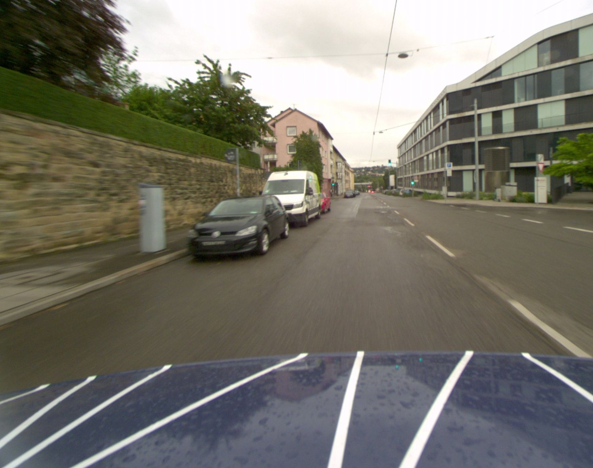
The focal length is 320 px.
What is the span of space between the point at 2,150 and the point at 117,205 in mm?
3160

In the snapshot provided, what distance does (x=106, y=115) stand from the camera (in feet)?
36.2

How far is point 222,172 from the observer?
59.0ft

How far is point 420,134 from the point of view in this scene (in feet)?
208

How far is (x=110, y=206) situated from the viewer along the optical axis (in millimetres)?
10706

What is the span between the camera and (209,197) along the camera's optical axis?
1648cm

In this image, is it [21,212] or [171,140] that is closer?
[21,212]

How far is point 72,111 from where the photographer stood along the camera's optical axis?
9954 mm

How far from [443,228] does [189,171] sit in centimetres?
1131

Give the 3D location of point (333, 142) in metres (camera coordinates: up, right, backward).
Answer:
(19.60, 8.29, -66.89)

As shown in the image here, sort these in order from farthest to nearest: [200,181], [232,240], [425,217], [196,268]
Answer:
1. [425,217]
2. [200,181]
3. [196,268]
4. [232,240]

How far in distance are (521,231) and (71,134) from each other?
49.2 ft

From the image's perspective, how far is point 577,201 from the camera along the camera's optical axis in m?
22.9

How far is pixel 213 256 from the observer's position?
7.66 meters

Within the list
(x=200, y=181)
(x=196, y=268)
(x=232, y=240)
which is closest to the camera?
(x=232, y=240)

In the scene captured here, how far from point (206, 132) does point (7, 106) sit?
13.9 meters

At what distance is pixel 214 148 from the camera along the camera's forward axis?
17625mm

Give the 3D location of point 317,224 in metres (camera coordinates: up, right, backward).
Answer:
(0.46, 1.11, -15.30)

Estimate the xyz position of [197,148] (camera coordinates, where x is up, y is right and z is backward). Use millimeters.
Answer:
(4124, -4489, -16138)

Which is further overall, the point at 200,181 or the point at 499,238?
the point at 200,181

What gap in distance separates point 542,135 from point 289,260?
1446 inches

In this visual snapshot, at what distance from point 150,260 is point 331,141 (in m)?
58.2

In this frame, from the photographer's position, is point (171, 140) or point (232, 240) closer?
point (232, 240)
